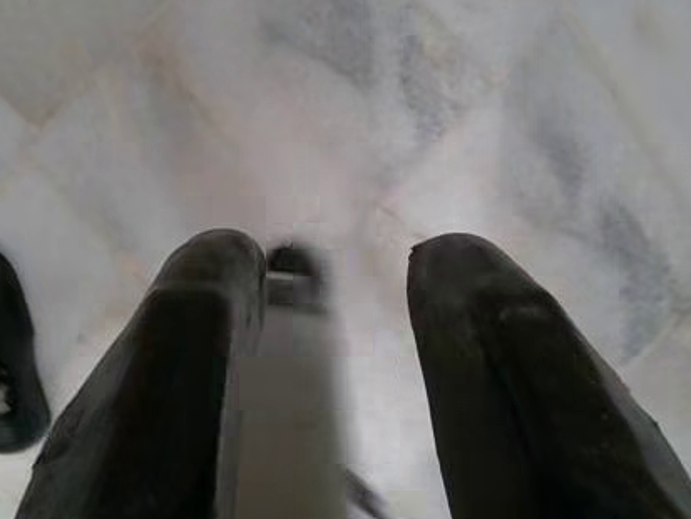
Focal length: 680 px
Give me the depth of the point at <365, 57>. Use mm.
Around 623 mm
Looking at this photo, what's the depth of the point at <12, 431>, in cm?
Around 59.9 cm
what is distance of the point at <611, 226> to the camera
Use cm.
Around 66.2 cm
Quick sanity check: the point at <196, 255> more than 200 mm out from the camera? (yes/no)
No
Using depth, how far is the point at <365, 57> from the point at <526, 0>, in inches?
Around 6.3 in
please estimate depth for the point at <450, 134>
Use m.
Around 0.638 m
